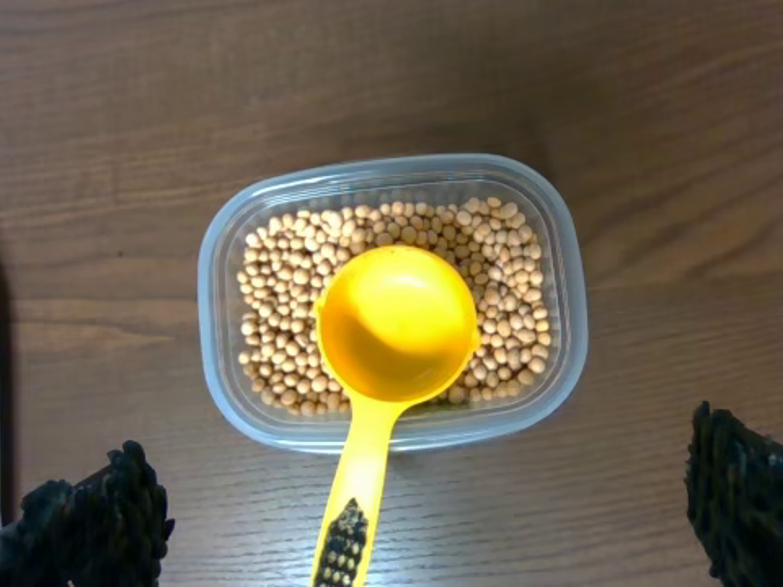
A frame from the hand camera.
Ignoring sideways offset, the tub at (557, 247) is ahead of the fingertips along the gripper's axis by 13.7 cm.
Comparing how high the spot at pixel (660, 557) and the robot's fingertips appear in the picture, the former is lower.
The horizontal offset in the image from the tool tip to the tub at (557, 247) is 6.3 cm to the right.
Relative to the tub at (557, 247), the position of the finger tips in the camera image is lower.
